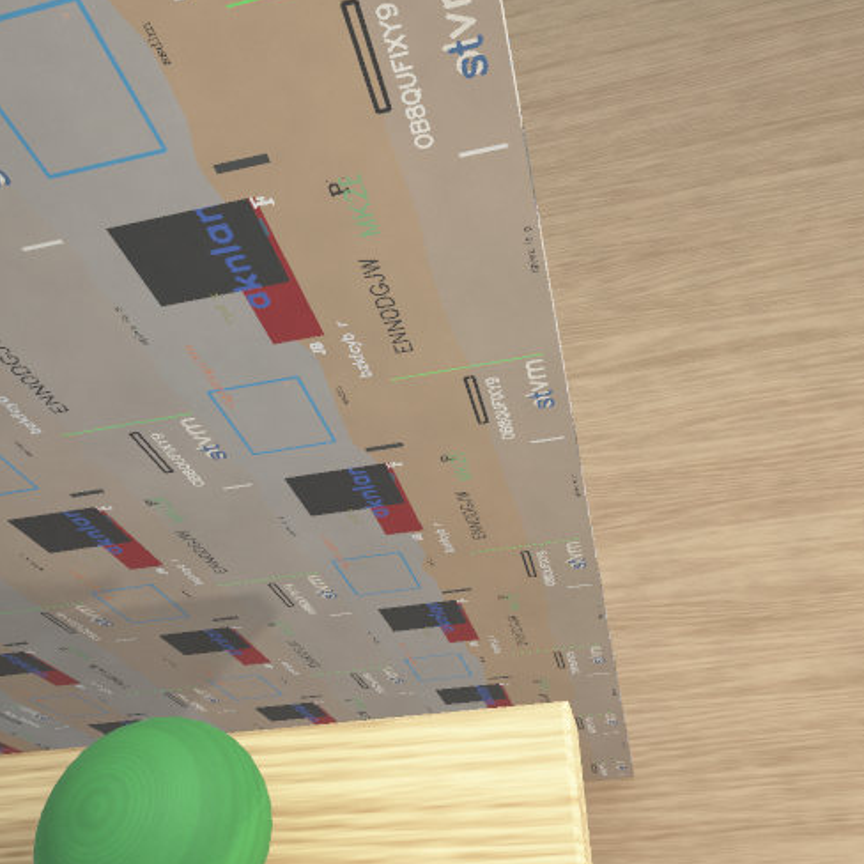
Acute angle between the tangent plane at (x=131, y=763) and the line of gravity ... 67°
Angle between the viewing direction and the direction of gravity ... 40°
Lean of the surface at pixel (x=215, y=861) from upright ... 26°
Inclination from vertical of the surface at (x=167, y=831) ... 54°
